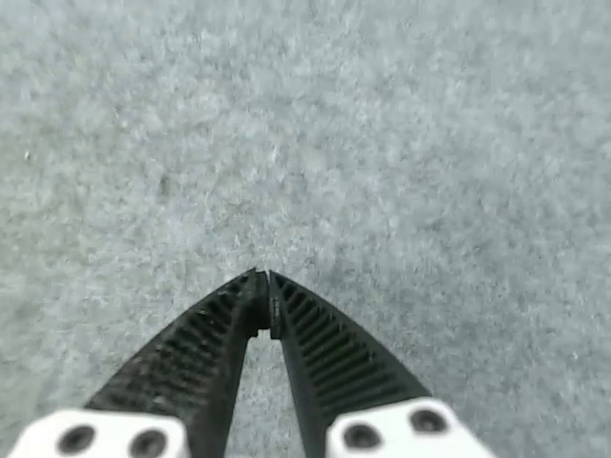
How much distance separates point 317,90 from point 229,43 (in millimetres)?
56

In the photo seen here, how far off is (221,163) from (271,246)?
4.8 centimetres

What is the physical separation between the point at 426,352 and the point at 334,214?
70mm

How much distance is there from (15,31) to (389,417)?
26.9 centimetres

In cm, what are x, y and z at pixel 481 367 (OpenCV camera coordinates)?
(7.3, 5.8, 17.4)

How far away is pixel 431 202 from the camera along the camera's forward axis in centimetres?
20.1

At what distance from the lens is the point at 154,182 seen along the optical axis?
20.2 centimetres

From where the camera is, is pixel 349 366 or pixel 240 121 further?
pixel 240 121

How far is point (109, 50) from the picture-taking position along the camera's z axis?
0.230m

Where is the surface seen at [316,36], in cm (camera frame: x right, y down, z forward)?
(0.9, -10.2, 23.8)

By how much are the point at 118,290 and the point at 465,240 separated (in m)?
0.152

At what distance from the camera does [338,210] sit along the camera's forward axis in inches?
7.81

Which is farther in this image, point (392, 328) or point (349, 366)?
point (392, 328)

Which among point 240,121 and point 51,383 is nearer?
point 51,383

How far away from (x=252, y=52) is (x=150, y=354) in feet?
0.595

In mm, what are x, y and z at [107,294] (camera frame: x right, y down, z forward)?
(-81, 30, 182)

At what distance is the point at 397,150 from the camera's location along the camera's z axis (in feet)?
0.694

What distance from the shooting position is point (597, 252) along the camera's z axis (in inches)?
7.64

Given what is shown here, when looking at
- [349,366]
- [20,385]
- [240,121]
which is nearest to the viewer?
[349,366]

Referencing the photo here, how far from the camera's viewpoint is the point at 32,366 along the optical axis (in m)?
0.170

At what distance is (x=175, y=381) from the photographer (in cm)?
9.0

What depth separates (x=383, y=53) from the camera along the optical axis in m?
0.234

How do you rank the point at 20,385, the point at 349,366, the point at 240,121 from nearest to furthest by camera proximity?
the point at 349,366, the point at 20,385, the point at 240,121
